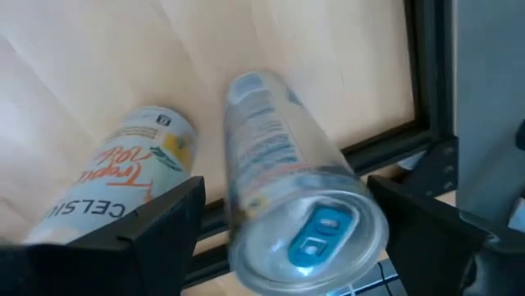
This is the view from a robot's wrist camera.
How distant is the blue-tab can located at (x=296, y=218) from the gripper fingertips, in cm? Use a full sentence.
The Euclidean distance from the gripper fingertips to the blue-tab can located at (x=296, y=218) is 2.0 centimetres.
